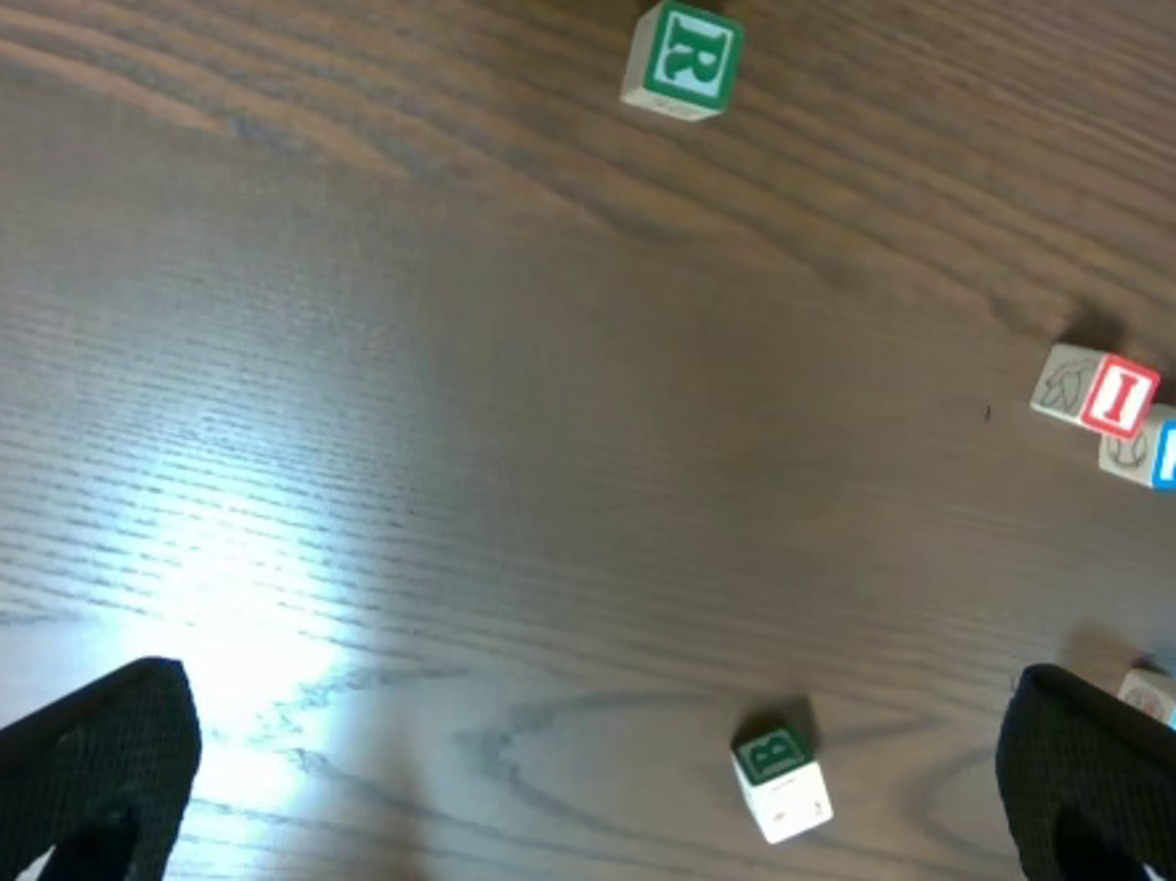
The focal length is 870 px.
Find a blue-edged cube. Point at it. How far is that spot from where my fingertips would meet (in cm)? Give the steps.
Where the fingertips would meet: at (581, 709), depth: about 9.5 cm
Blue-edged cube: at (1164, 457), depth: about 35.6 cm
Ahead = object depth - fingertip depth = 35.6 - 9.5 = 26.1 cm
Right of the fingertips: about 24.0 cm
Down from the fingertips: about -1.1 cm
Straight-line distance = sqrt(ahead^2 + right^2 + down^2) = sqrt(26.1^2 + 24.0^2 + (-1.1)^2) = 35.5 cm
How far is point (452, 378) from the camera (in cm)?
32.1
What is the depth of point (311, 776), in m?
0.344
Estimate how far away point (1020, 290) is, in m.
0.361
